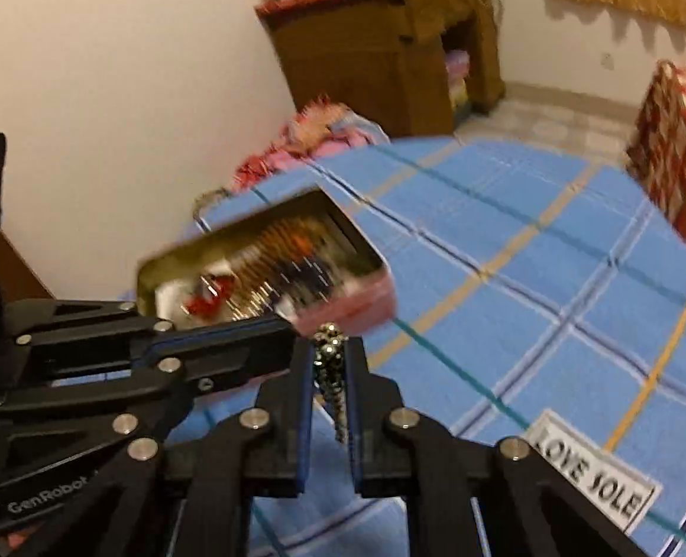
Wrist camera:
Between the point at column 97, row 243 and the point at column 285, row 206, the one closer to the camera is the point at column 285, row 206.
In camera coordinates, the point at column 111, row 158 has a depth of 0.953 metres.
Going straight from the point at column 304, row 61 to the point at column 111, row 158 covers 0.813 metres.
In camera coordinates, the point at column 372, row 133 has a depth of 1.201 metres.
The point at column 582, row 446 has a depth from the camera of 0.162 metres.
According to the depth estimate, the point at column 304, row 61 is 1.231 metres from the camera.
